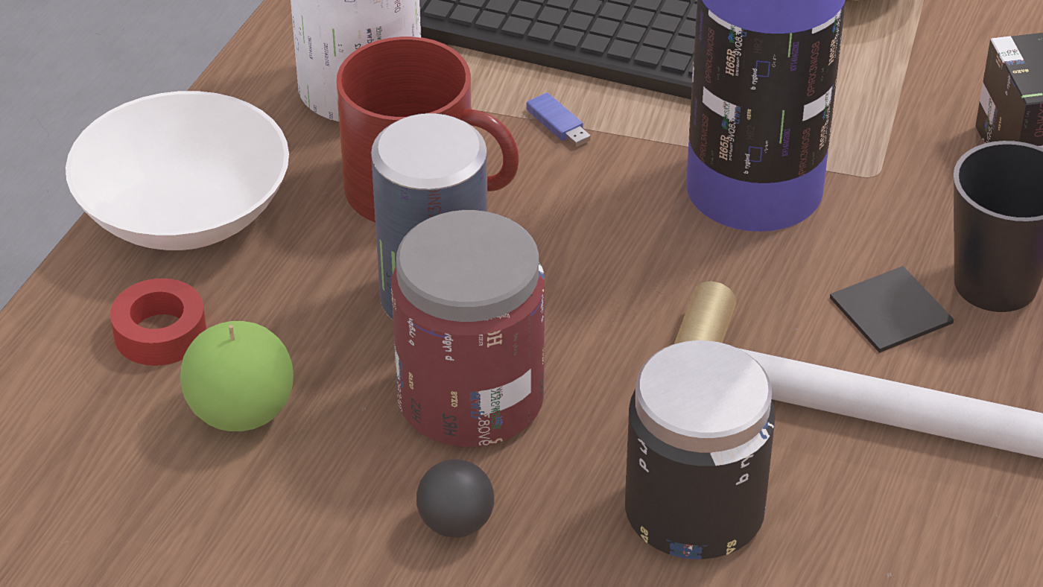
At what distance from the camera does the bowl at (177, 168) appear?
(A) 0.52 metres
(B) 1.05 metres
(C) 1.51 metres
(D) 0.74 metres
C
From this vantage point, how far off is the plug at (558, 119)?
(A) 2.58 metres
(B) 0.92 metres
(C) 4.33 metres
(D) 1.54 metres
D
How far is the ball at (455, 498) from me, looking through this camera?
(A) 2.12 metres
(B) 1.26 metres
B
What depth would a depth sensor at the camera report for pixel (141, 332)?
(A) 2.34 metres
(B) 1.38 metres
B
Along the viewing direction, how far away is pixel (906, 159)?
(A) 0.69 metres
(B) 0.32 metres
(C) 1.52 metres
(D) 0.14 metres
C
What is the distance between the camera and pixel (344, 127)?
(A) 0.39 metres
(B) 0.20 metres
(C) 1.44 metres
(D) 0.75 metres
C
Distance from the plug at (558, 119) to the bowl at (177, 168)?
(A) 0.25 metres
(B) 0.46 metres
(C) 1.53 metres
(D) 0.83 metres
A
